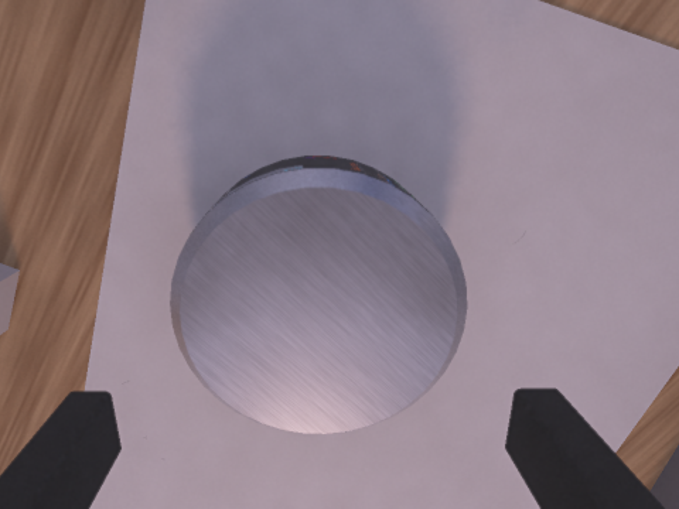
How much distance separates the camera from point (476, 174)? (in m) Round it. 0.14 m.
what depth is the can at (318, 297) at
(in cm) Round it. 12 cm.
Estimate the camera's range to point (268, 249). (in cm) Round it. 11 cm.
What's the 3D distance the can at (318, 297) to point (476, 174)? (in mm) 68 mm.
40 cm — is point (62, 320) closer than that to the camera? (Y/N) Y.
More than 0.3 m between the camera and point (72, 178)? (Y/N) N.
